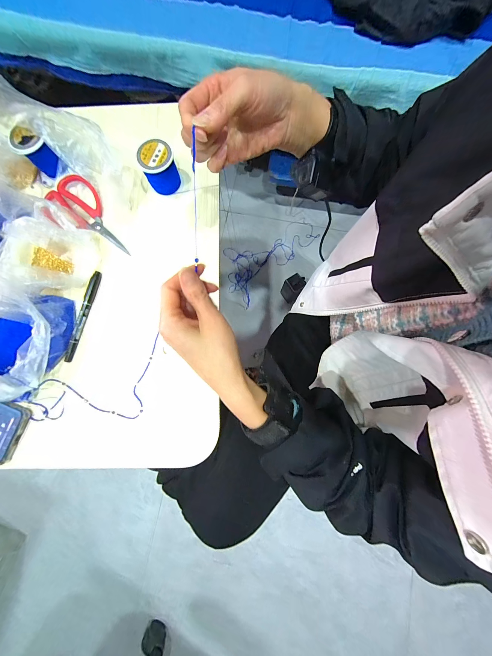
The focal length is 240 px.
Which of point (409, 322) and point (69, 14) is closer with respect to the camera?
point (409, 322)

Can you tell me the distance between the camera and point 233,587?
71.0cm

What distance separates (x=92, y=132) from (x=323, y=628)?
1.256 meters

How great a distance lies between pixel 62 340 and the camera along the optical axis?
0.335 meters

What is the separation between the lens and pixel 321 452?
24.1cm

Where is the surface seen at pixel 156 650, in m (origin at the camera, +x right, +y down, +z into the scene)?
(-0.244, 0.877, 0.641)

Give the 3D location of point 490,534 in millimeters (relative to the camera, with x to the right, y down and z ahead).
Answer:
(151, 127, 146)

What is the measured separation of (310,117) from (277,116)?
0.153 feet

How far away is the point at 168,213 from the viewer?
0.382 meters

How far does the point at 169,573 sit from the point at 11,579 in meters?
0.463

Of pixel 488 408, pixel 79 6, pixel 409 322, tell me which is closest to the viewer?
pixel 488 408

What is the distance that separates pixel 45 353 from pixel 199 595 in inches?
34.63

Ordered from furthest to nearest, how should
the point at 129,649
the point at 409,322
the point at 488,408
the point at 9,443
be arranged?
the point at 129,649 → the point at 9,443 → the point at 409,322 → the point at 488,408

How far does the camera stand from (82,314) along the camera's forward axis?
34.9 centimetres

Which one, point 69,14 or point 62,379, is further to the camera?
point 69,14

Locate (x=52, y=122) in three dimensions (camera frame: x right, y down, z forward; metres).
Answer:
(-0.272, -0.289, 0.331)

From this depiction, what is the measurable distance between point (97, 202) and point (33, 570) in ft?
3.485

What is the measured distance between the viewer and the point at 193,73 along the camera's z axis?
51.5 centimetres

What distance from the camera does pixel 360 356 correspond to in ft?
0.988

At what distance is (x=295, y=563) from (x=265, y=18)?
1398mm

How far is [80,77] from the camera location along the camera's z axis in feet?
1.917

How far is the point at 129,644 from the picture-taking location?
68.1 centimetres

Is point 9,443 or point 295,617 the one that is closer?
point 9,443
